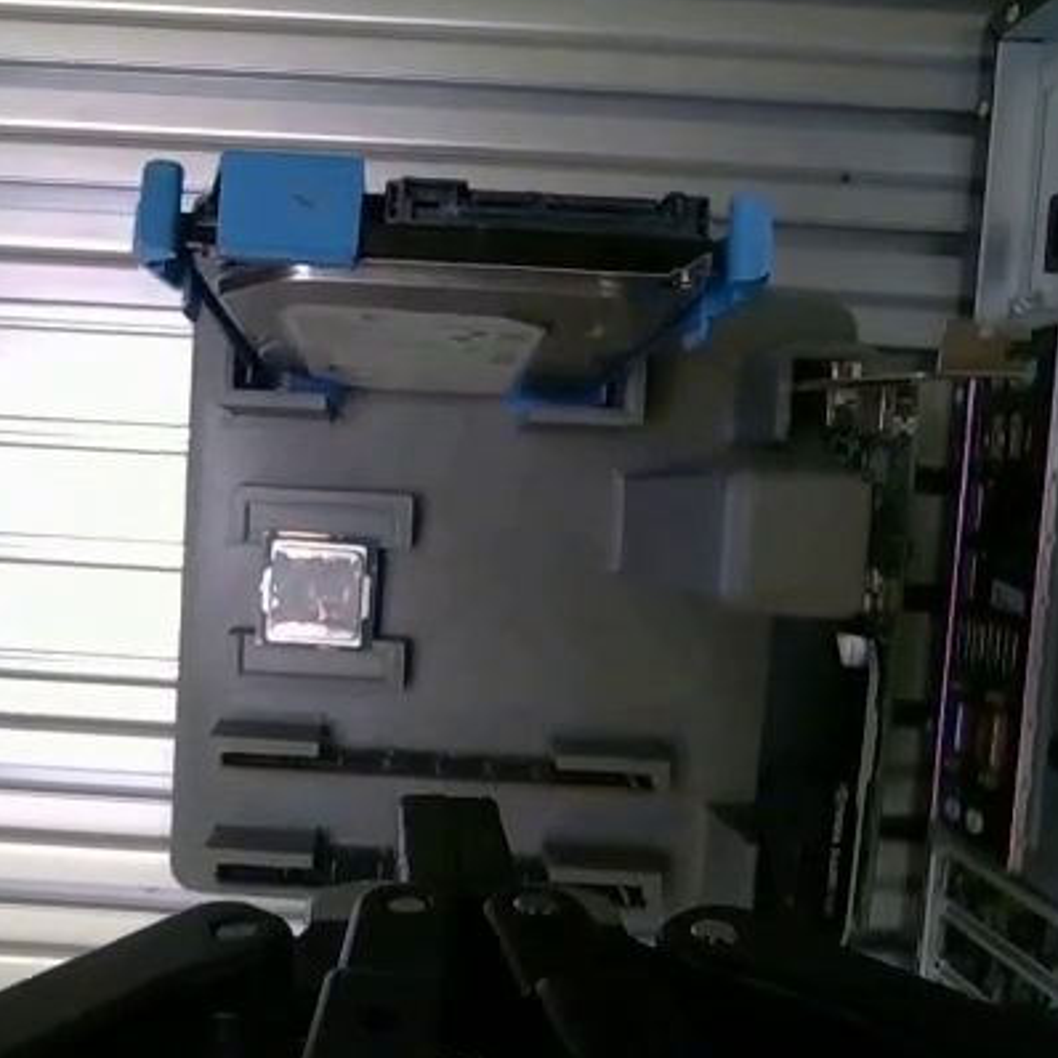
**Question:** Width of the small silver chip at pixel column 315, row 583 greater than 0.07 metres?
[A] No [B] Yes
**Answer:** A

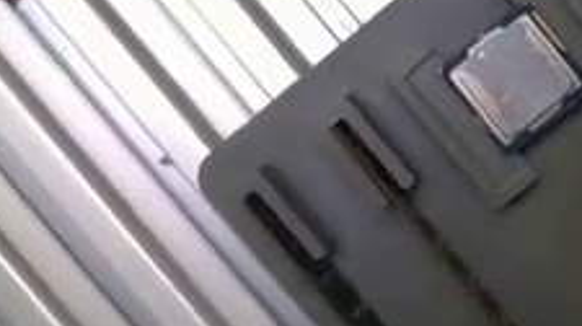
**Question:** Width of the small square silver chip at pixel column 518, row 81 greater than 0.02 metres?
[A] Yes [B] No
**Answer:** A

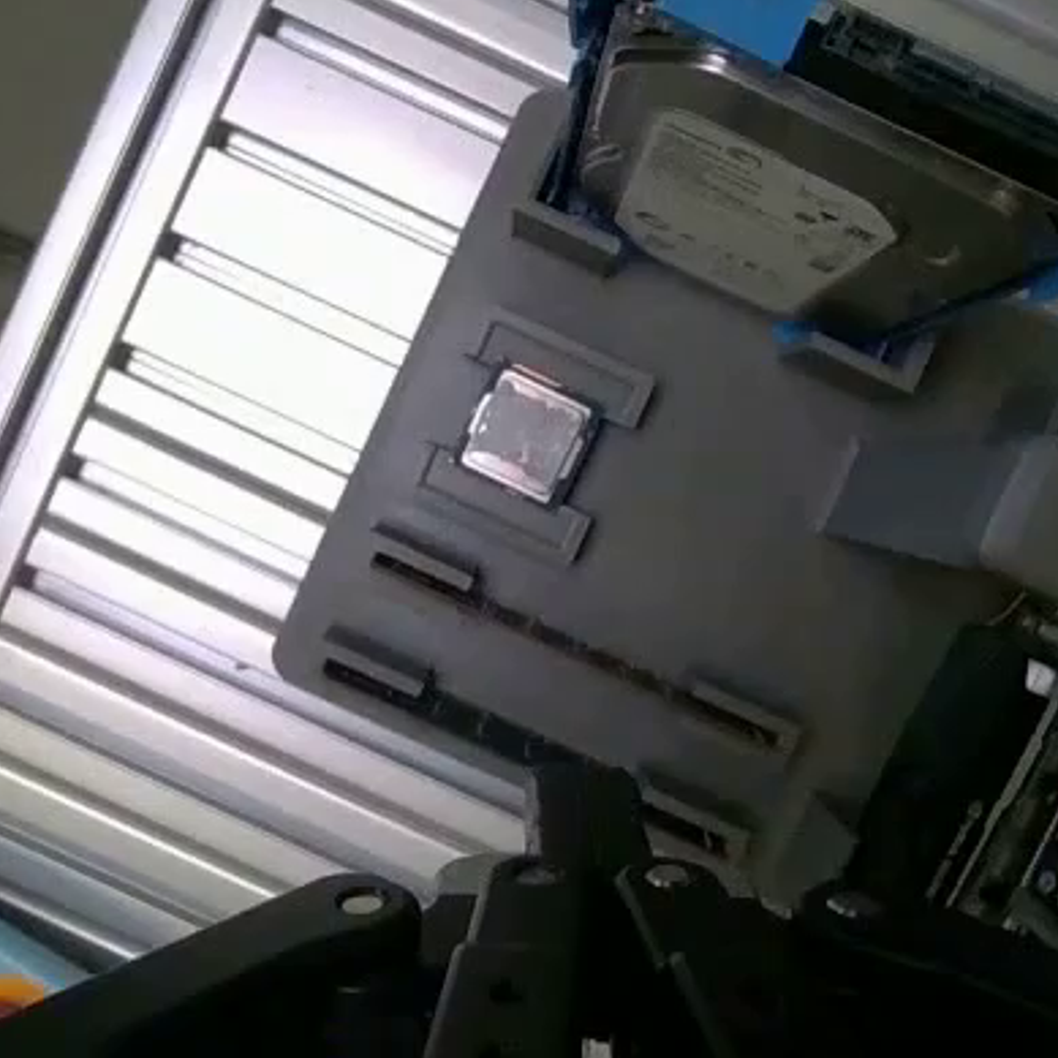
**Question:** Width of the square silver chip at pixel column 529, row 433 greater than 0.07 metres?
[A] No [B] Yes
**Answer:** A

